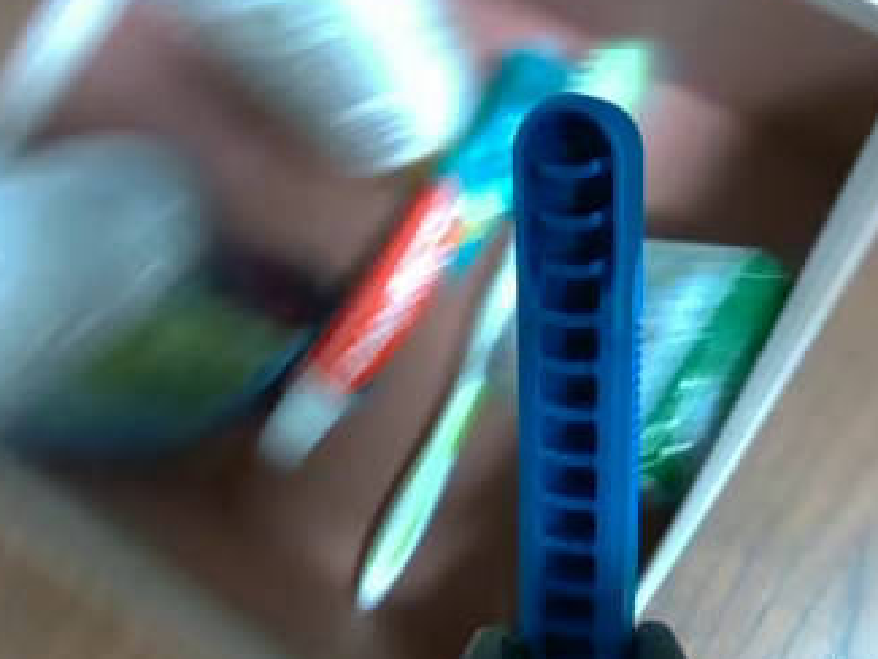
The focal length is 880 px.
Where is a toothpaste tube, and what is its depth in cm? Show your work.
Position in the image: (457, 212)
Edges: (285, 465), (558, 59)
Apparent span = sqrt((558 - 285)^2 + (465 - 59)^2) = 489 px
Physical span: about 15.4 cm
Depth = focal length * physical span / apparent span = 880 * 15.4 / 489 = 27.7 cm
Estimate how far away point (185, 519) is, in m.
0.283
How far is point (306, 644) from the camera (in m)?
0.275
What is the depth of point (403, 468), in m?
0.276
